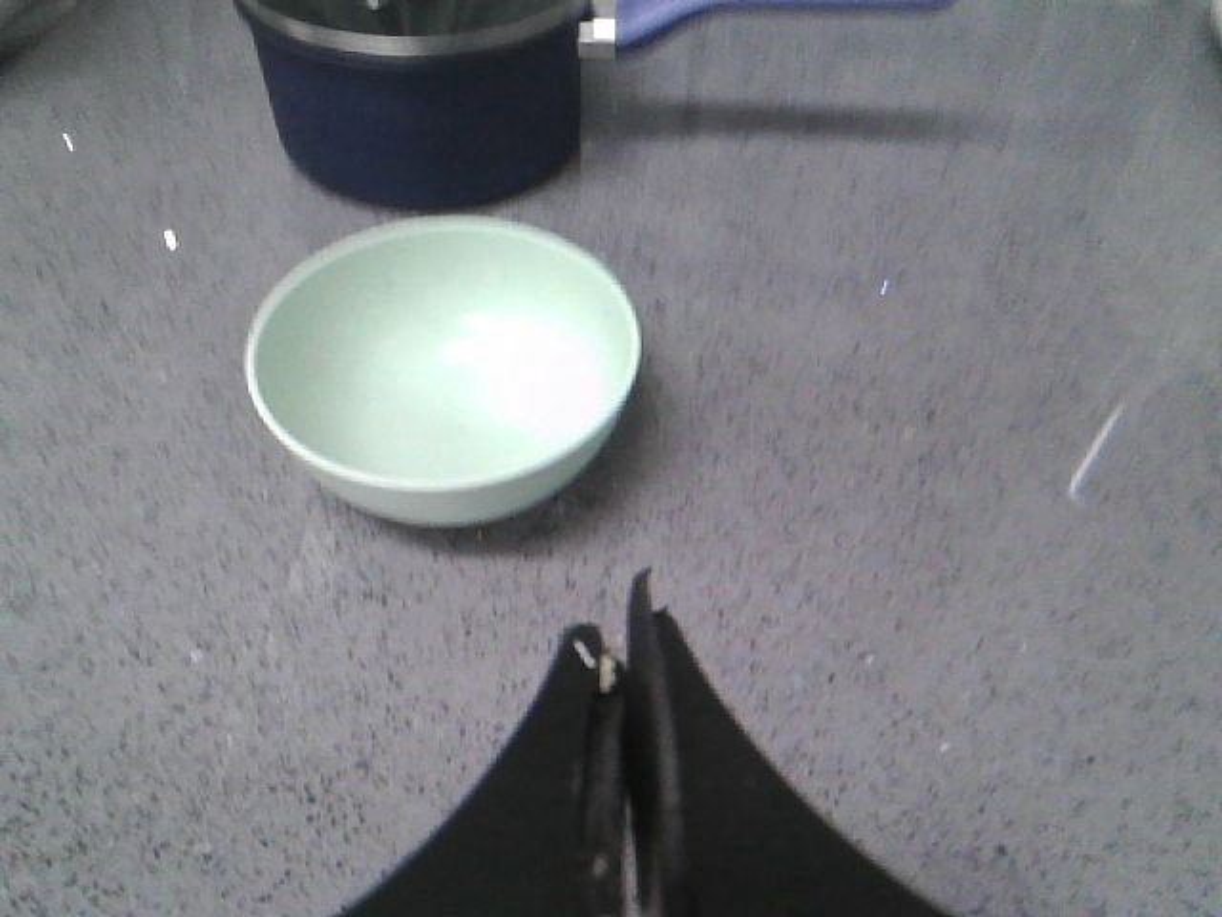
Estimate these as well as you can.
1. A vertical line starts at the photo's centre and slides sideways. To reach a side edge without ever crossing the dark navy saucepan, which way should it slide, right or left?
right
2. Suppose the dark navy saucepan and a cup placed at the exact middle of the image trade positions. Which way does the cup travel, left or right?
left
